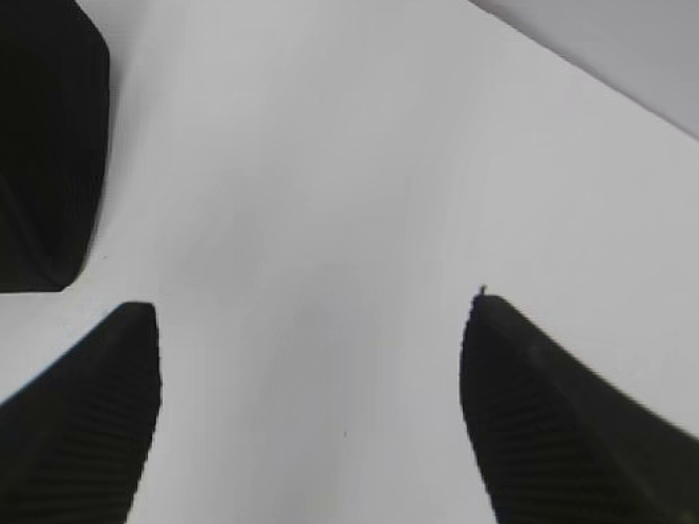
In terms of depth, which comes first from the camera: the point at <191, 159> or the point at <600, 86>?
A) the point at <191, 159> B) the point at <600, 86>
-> A
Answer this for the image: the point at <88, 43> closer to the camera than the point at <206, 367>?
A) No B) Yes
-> B
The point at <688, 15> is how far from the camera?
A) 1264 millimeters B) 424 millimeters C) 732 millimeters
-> B
